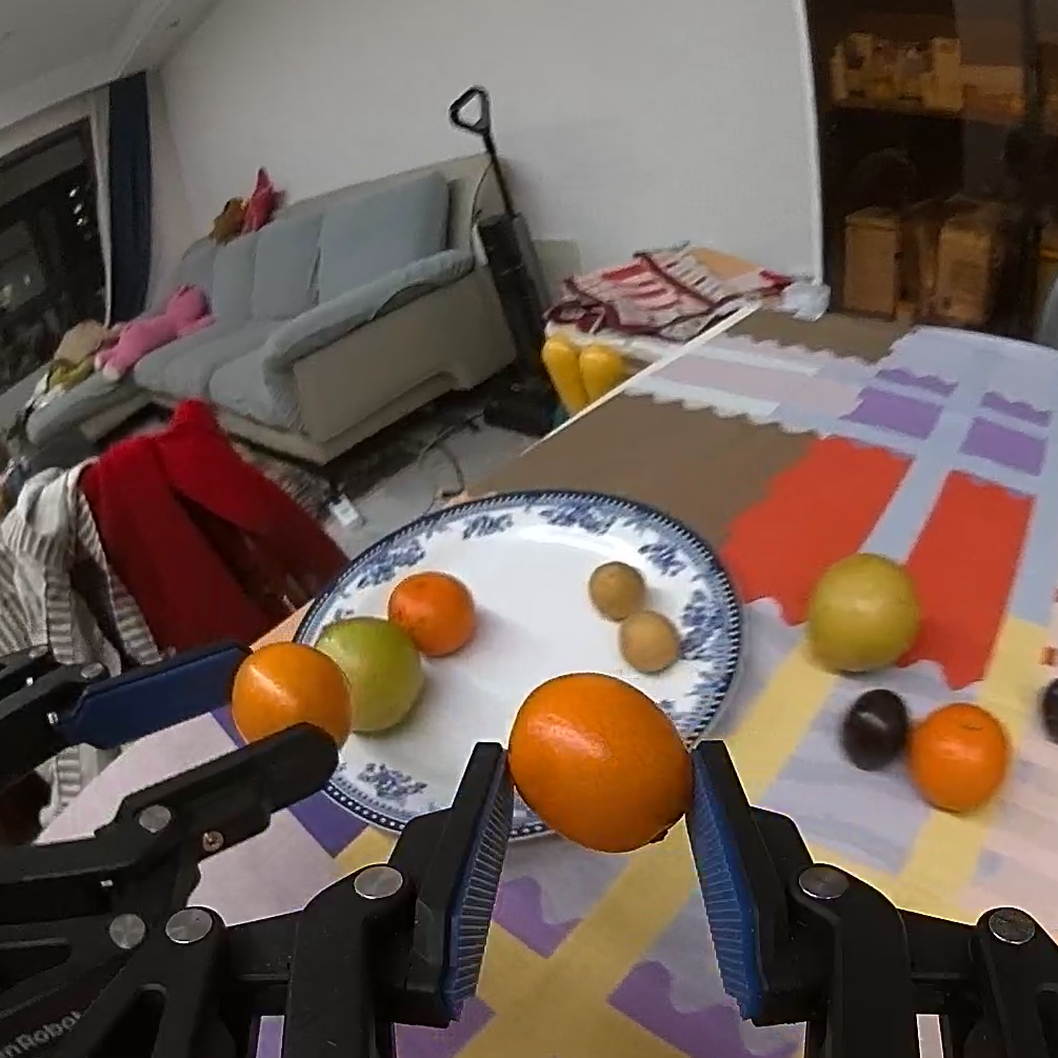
Edge to edge, how wide is the larger orange at (597, 761), in centimetres? approximately 3.4 centimetres
depth from camera for the large yellow-green fruit at (865, 618)
In centimetres, please. approximately 23.9 centimetres
Tell me the distance from the viewpoint to the small brown fruit at (650, 642). In centimetres, please. approximately 26.6 centimetres
